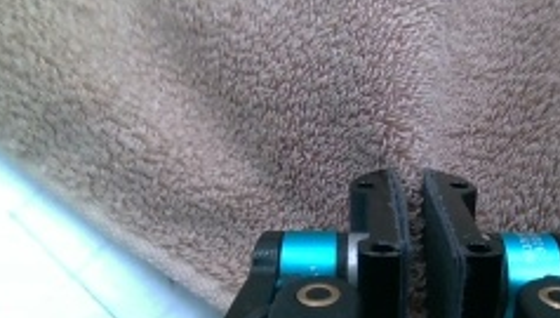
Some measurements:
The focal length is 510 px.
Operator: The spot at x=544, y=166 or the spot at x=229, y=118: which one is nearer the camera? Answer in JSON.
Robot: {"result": "spot at x=544, y=166"}
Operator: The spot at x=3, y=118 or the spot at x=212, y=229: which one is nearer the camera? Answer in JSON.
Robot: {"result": "spot at x=212, y=229"}
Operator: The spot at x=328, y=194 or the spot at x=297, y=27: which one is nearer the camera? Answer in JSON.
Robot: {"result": "spot at x=328, y=194"}
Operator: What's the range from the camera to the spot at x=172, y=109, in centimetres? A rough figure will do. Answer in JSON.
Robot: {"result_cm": 13}
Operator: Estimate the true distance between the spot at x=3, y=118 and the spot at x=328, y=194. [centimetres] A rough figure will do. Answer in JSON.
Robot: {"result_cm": 8}
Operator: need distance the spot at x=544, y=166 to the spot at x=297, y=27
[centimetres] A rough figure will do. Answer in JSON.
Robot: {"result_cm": 7}
